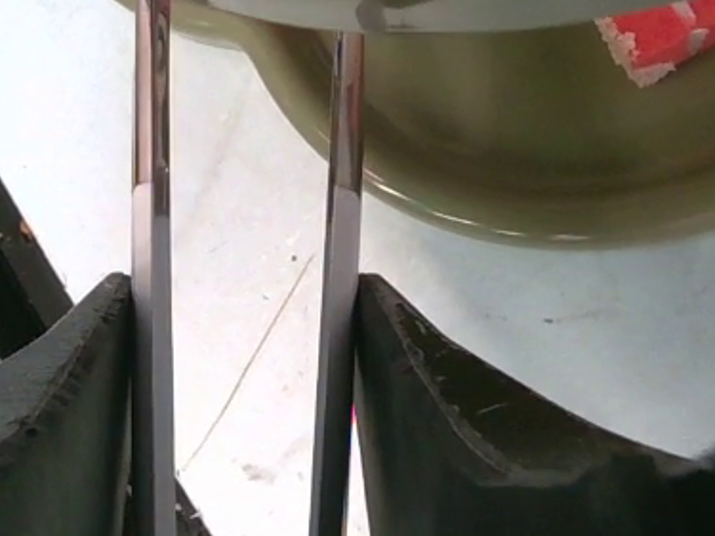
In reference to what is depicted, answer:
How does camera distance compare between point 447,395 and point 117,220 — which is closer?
point 447,395

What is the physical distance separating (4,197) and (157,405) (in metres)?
0.17

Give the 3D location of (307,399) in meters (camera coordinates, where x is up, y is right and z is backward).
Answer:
(-0.034, -0.014, -0.219)

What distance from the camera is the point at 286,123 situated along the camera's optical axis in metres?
0.22

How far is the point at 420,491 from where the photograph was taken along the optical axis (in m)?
0.09

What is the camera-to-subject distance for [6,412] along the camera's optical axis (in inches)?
3.35

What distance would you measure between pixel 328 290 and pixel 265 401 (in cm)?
9.7

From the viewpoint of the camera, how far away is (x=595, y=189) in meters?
0.18

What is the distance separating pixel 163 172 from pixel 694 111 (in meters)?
0.11

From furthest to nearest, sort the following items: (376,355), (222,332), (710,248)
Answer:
1. (222,332)
2. (710,248)
3. (376,355)

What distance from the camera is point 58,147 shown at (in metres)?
0.24

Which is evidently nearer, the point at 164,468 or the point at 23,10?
the point at 164,468

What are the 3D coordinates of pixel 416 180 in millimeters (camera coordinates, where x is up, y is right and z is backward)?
(20, 13, -189)

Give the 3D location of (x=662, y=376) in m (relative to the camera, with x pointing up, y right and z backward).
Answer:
(-0.023, 0.064, -0.189)

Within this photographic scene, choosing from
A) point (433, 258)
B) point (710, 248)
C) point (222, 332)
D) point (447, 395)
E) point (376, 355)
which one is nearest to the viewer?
point (447, 395)

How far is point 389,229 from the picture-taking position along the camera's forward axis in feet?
0.68

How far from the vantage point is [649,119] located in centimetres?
17.8

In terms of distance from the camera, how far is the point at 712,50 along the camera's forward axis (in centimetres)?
17.4

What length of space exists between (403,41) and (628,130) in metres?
0.06

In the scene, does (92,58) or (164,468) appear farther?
(92,58)

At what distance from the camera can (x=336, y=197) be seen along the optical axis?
135 millimetres

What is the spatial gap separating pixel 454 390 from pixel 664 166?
4.01 inches

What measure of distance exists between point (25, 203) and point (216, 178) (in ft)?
0.23
